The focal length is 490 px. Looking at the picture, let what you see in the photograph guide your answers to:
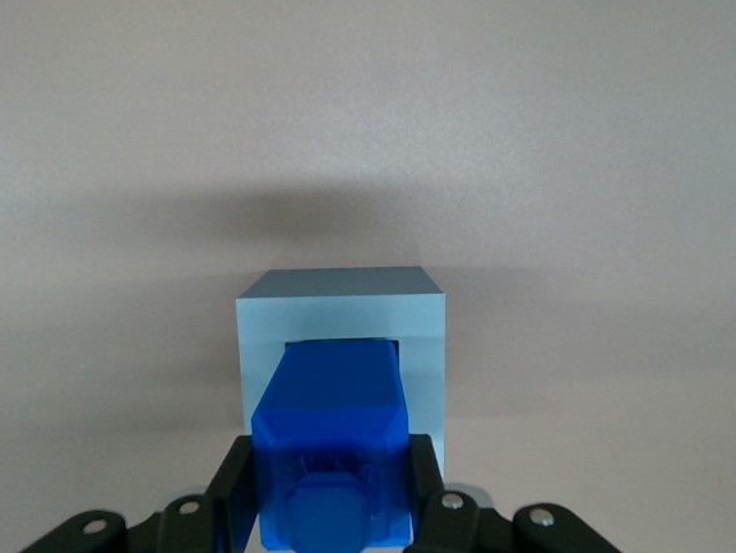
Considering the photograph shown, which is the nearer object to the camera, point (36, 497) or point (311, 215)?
point (311, 215)

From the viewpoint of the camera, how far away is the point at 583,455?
31.3cm

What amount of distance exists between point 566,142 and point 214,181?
0.204 meters

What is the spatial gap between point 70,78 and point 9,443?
224mm

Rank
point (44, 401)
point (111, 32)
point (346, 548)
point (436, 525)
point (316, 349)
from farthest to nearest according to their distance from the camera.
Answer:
point (44, 401)
point (111, 32)
point (316, 349)
point (346, 548)
point (436, 525)

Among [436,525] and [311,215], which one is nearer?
[436,525]

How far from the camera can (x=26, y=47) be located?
0.878 feet

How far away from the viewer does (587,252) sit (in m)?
0.293

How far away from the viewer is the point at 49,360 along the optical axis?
295mm

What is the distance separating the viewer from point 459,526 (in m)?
0.097

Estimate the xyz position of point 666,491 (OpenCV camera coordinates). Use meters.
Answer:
(0.195, 0.140, 0.318)

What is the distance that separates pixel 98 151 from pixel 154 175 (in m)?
0.034

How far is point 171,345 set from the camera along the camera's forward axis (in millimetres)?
295

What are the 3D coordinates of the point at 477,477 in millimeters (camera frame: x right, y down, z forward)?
(70, 128, 313)

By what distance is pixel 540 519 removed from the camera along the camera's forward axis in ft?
0.320

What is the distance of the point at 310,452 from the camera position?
139 millimetres

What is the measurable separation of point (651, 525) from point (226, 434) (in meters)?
0.284

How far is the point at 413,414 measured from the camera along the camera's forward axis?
22.4 centimetres

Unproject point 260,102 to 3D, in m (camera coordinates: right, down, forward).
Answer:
(-0.060, -0.097, 0.275)

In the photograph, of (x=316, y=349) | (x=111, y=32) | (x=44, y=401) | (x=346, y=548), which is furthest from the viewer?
(x=44, y=401)

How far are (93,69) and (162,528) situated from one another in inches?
10.34

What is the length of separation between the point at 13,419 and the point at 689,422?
16.71 inches

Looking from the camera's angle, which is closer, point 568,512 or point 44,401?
point 568,512
